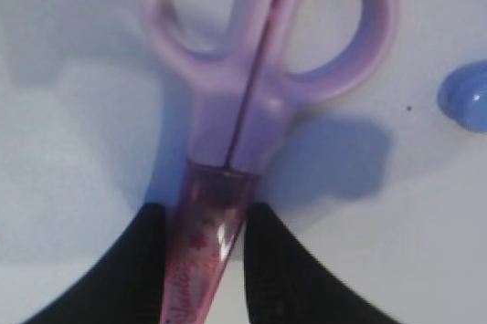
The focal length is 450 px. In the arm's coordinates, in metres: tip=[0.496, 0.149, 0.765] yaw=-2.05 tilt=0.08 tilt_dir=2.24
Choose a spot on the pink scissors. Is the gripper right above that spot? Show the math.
Pink scissors: pixel (245, 122)
Going straight down, the gripper lands at: (205, 249)
Offset right in the picture ≈ 0.008 m
Offset up in the picture ≈ 0.037 m
Picture right, in the arm's axes = (cos(yaw), sin(yaw)) = (cos(-2.05), sin(-2.05)) = (-0.461, -0.887)
Picture up, in the arm's axes = (-sin(yaw), cos(yaw)) = (0.887, -0.461)
Move = offset right · picture right + offset up · picture up = 0.008 · (-0.461, -0.887) + 0.037 · (0.887, -0.461) = (0.029, -0.024) m
Target = tip + move = (0.496, 0.149) + (0.029, -0.024) = (0.525, 0.125) m
Length of the move = √(0.029² + (-0.024)²) = 0.038 m
Lined up (within 0.02 m)? 0.038 ≥ 0.02, so no
